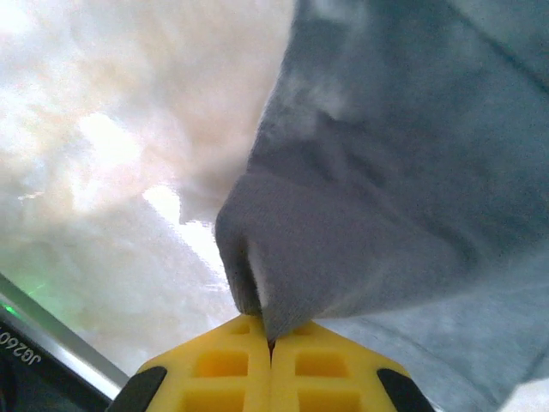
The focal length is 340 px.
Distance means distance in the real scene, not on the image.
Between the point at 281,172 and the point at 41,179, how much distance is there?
8.9cm

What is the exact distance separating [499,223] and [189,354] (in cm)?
13.6

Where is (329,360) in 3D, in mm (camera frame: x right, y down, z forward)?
(13, 33, 72)

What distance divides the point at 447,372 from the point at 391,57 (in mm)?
159

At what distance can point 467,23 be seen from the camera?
0.115 m

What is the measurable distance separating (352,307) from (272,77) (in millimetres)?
95

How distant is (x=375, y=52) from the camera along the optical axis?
0.382ft

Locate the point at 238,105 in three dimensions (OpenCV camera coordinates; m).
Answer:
(-0.011, -0.036, 0.118)

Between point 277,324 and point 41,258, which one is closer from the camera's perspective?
point 277,324

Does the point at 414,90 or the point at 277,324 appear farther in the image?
the point at 414,90

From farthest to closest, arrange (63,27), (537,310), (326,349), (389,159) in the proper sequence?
(537,310), (389,159), (63,27), (326,349)

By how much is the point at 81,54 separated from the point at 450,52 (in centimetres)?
12.6

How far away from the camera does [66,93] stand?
11.3cm

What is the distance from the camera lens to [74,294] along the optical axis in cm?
14.1

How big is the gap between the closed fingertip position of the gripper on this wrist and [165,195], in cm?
6.6

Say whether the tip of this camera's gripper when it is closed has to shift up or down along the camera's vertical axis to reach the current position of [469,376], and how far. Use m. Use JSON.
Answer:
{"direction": "down", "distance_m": 0.054}

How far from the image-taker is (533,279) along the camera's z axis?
0.148 metres

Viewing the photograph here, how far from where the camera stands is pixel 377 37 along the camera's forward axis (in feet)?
0.375

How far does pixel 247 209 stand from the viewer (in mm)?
124

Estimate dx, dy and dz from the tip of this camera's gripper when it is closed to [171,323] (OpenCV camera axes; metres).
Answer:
(-0.044, 0.017, 0.056)

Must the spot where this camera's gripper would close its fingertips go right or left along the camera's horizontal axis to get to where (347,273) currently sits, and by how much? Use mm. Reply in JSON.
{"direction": "right", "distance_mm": 30}

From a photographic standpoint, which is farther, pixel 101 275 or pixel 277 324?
pixel 101 275

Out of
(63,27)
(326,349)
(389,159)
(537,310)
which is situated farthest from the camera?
(537,310)

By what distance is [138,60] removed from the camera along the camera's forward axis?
0.111 m

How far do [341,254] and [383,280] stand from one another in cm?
2.4

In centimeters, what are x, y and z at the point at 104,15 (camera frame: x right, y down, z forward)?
(-5.2, -6.1, 10.6)

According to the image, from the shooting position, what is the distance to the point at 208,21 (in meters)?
0.108
